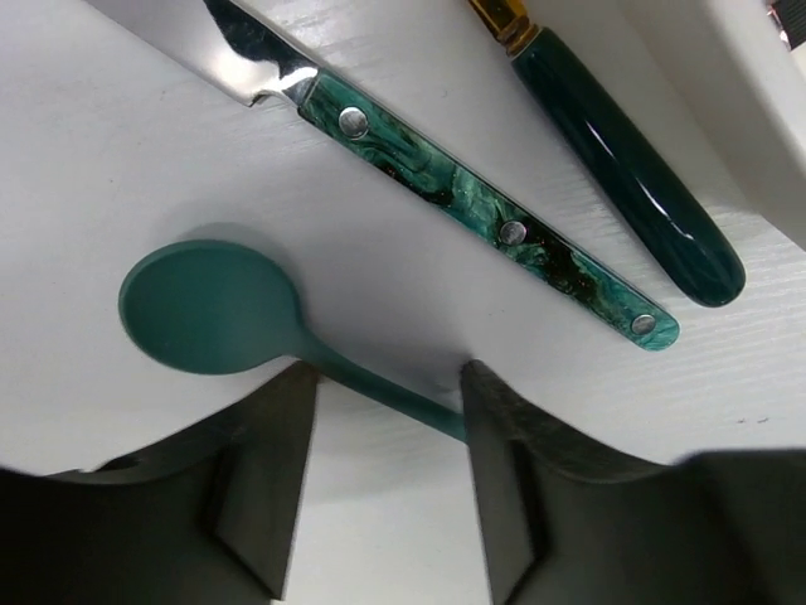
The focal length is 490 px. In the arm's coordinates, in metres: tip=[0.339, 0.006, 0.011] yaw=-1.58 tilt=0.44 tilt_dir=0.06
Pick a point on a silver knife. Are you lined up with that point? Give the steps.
Silver knife: at (219, 38)
Where the gripper would land: (387, 362)
Gap right in the picture ≈ -0.034 m
Gap up in the picture ≈ 0.087 m
Picture right, in the arm's axes = (cos(yaw), sin(yaw)) = (cos(-1.58), sin(-1.58)) = (-0.009, -1.000)
Picture up, in the arm's axes = (-sin(yaw), cos(yaw)) = (1.000, -0.009)
Move = gap right × picture right + gap up × picture up = -0.034 × (-0.009, -1.000) + 0.087 × (1.000, -0.009) = (0.087, 0.033) m
Target = tip + move = (0.339, 0.006) + (0.087, 0.033) = (0.426, 0.039) m
Distance to move = √(0.087² + 0.033²) = 0.093 m
Lined up (within 0.02 m)? 0.093 ≥ 0.02, so no
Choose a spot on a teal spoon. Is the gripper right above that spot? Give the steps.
Teal spoon: at (208, 308)
Where the gripper would land: (387, 362)
Gap right in the picture ≈ -0.048 m
Gap up in the picture ≈ 0.023 m
Picture right, in the arm's axes = (cos(yaw), sin(yaw)) = (cos(-1.58), sin(-1.58)) = (-0.009, -1.000)
Picture up, in the arm's axes = (-sin(yaw), cos(yaw)) = (1.000, -0.009)
Move = gap right × picture right + gap up × picture up = -0.048 × (-0.009, -1.000) + 0.023 × (1.000, -0.009) = (0.023, 0.048) m
Target = tip + move = (0.339, 0.006) + (0.023, 0.048) = (0.362, 0.054) m
Distance to move = √(0.023² + 0.048²) = 0.053 m
Lined up (within 0.02 m)? 0.053 ≥ 0.02, so no
